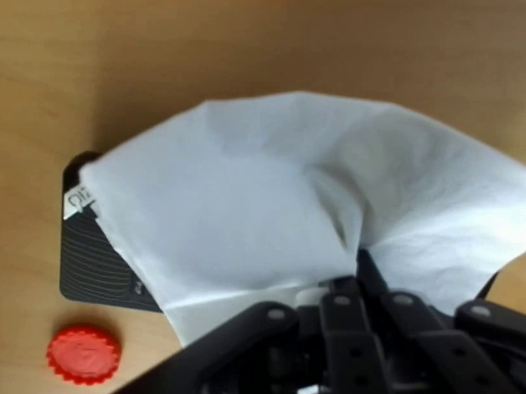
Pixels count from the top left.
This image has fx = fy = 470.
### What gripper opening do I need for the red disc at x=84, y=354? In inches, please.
It's about 1.3 inches across.

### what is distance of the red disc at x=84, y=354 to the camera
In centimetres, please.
It's roughly 21.3 centimetres from the lens.

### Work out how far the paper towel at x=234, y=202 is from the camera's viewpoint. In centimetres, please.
15.7 centimetres, roughly.

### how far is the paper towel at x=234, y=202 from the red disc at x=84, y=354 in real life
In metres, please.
I get 0.112 metres.

